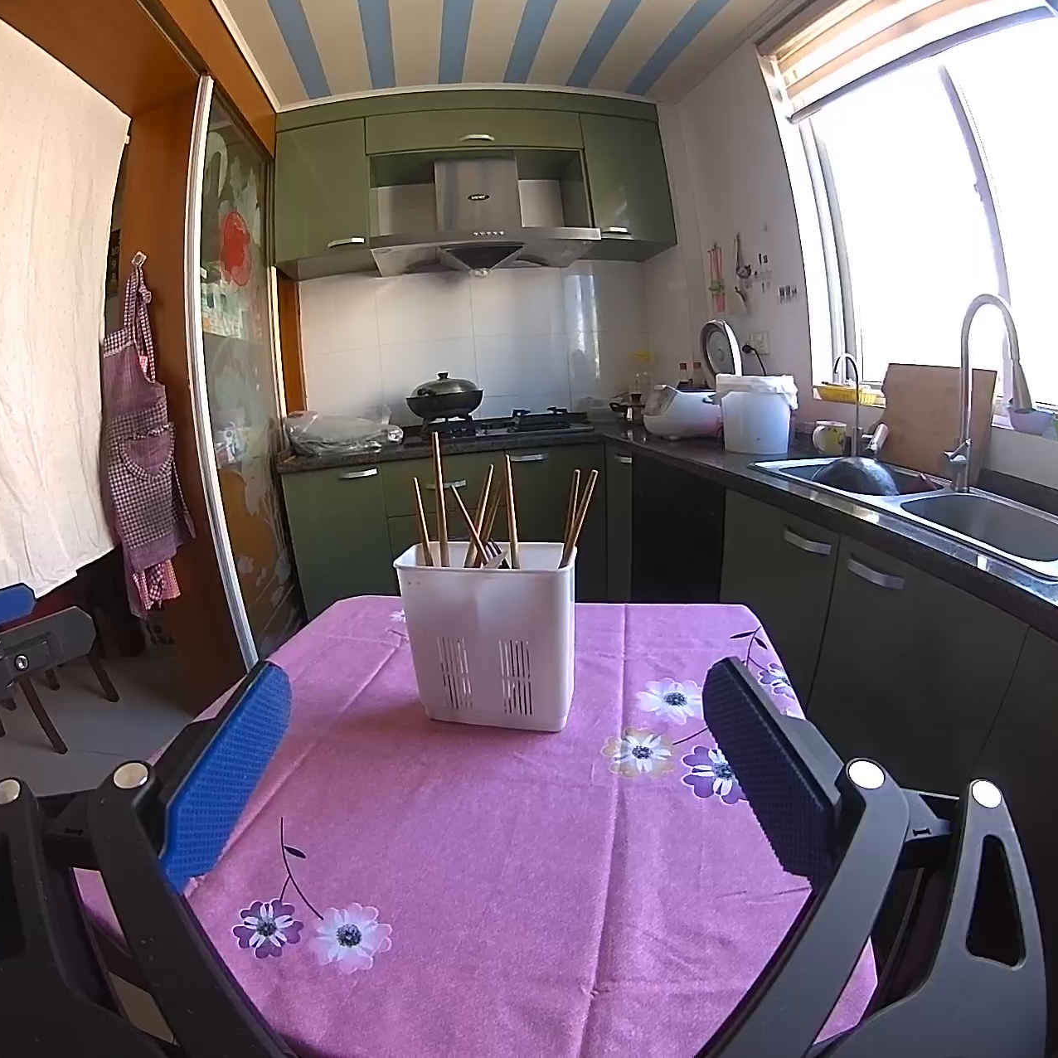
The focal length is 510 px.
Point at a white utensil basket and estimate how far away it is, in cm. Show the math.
Location: (487, 633)
Endpoints: (408, 634), (574, 637)
Size in pixels = √((574 − 408)² + (637 − 634)²) = 166 px
True size ≈ 13.8 cm
Depth = focal length × true size ÷ size in pixels = 510 × 13.8 ÷ 166 = 42.4 cm
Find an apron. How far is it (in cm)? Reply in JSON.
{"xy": [147, 506], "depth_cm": 120.4}
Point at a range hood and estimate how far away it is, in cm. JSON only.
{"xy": [478, 232], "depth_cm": 176.3}
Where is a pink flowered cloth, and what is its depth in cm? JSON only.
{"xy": [414, 884], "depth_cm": 27.0}
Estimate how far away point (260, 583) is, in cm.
161.5
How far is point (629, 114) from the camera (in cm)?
170.2
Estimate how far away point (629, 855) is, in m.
0.28
